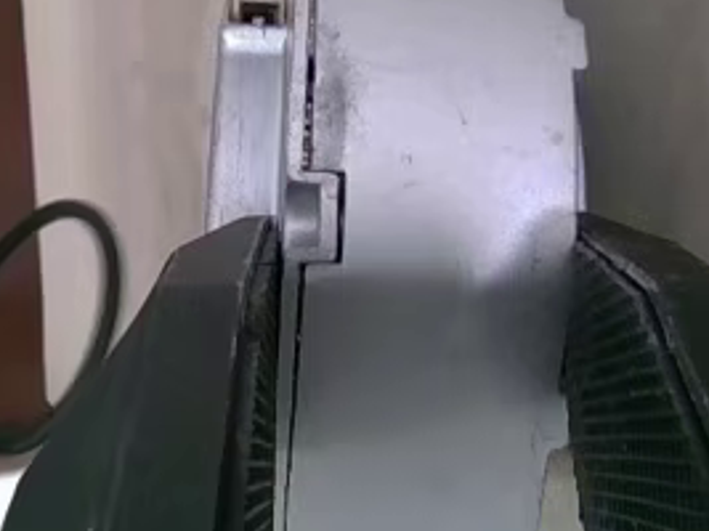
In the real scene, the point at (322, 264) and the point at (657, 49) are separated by 2.2 inches, point to point.
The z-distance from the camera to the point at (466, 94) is 3.6 inches.
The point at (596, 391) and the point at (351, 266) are 0.9 inches apart.
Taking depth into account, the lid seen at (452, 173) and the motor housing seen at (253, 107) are 0.9 inches apart.
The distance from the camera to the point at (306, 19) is 3.7 inches.
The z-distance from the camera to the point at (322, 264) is 3.5 inches.
